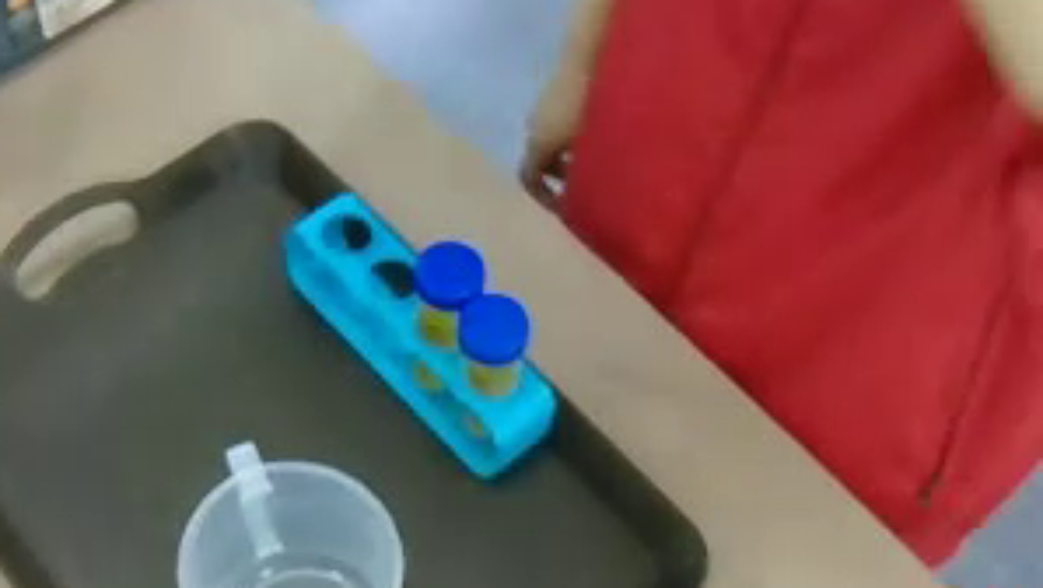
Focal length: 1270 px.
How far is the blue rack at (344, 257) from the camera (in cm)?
69.0
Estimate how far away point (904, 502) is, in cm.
69.7
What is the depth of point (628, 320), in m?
0.727
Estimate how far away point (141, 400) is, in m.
0.690
